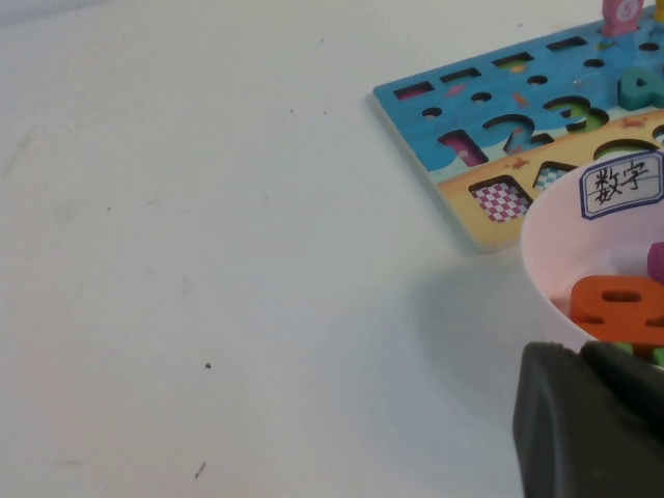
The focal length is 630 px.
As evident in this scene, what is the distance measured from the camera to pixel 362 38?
51.9cm

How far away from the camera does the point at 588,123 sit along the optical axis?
369 mm

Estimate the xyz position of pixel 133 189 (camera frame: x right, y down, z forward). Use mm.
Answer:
(-129, -43, 409)

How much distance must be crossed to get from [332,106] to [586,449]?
392mm

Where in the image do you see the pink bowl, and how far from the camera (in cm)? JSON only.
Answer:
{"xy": [550, 238], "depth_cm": 25.9}

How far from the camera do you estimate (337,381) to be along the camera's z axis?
26.7cm

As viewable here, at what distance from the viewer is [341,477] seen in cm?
23.5

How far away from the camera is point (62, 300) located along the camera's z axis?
13.34 inches

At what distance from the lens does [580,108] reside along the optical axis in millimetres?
382

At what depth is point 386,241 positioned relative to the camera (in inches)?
12.91

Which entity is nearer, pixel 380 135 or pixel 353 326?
pixel 353 326

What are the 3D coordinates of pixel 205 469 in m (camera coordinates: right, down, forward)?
(-0.050, 0.083, 0.248)

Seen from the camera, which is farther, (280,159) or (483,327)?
(280,159)

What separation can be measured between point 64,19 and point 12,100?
0.184 metres

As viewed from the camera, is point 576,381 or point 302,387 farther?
point 302,387

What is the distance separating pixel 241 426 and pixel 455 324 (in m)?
0.102

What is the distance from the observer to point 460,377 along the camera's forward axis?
0.258 meters

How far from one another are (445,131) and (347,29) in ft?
0.655
